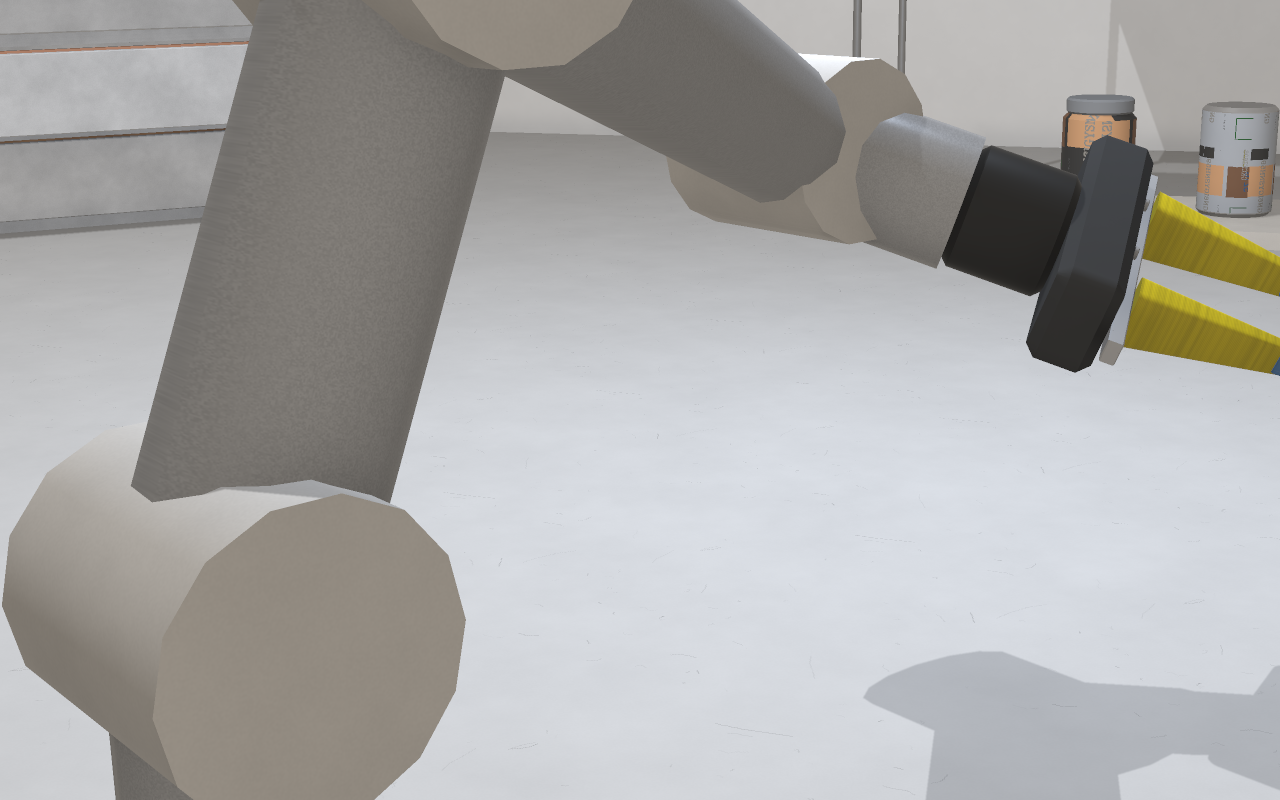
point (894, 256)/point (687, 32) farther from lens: Point (894, 256).
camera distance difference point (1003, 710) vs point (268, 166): 36.0 centimeters.
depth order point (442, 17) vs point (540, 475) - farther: Point (540, 475).
